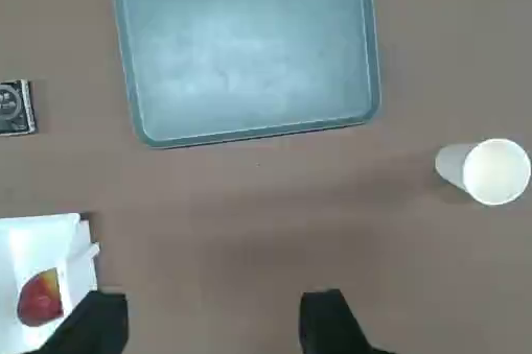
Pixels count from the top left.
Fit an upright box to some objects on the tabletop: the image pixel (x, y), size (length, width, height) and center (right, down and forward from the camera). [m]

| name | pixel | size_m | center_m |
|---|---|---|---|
| white cup | [492, 171] | [0.077, 0.075, 0.106] | [0.271, -0.012, 0.539] |

